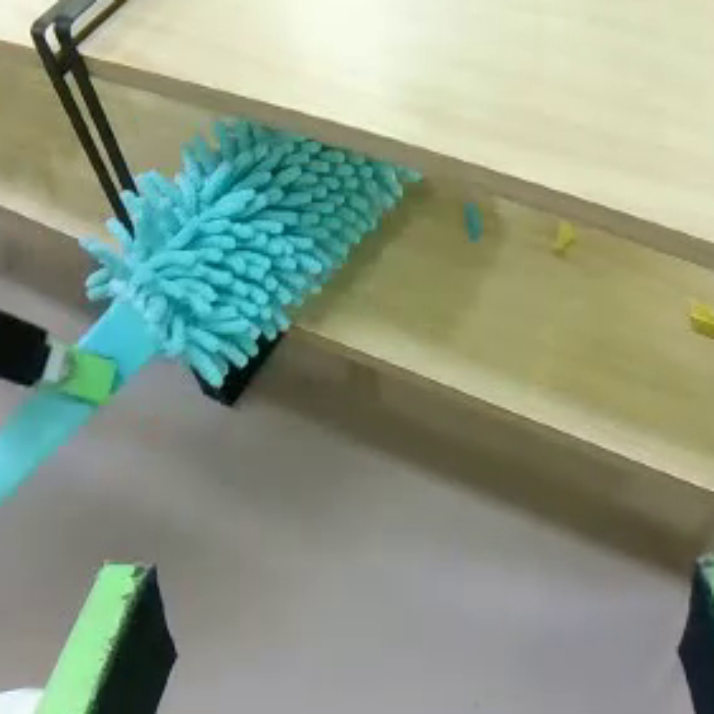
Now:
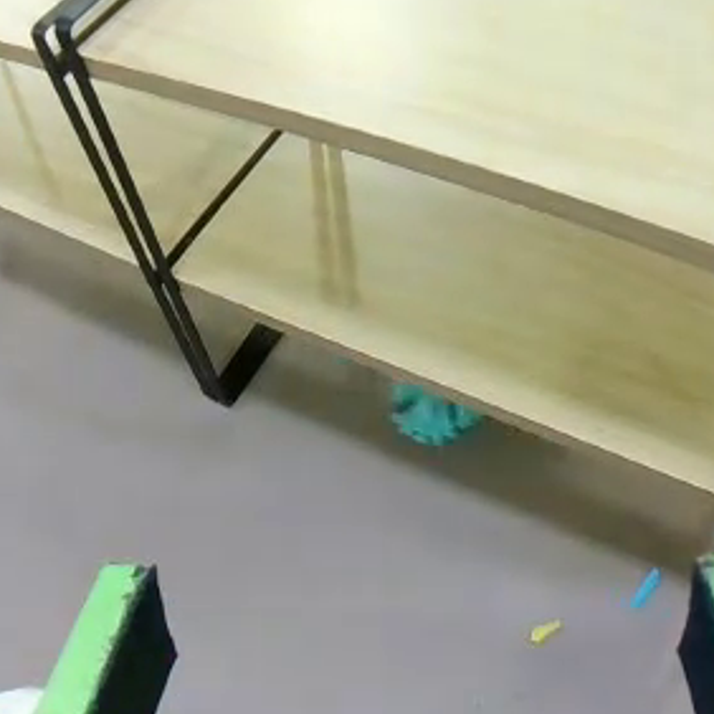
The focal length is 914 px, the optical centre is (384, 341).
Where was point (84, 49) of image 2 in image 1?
[84, 47]
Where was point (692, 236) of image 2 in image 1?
[695, 237]
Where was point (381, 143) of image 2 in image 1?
[383, 142]
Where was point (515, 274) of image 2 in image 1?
[516, 274]
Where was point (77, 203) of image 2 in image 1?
[76, 202]
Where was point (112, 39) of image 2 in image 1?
[112, 37]
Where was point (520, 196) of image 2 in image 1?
[522, 196]
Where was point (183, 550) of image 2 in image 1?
[186, 551]
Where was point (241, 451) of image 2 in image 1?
[241, 451]
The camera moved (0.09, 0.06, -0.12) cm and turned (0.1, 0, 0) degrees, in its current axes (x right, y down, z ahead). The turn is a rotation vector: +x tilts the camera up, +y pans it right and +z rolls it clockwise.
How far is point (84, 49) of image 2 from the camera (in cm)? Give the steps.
Match in image 1: (84, 47)
Lens distortion: too large to triangulate
Depth by eye ≈ 43.2 cm
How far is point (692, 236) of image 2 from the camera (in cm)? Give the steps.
Match in image 1: (695, 237)
Lens distortion: too large to triangulate
Depth by eye ≈ 33.4 cm
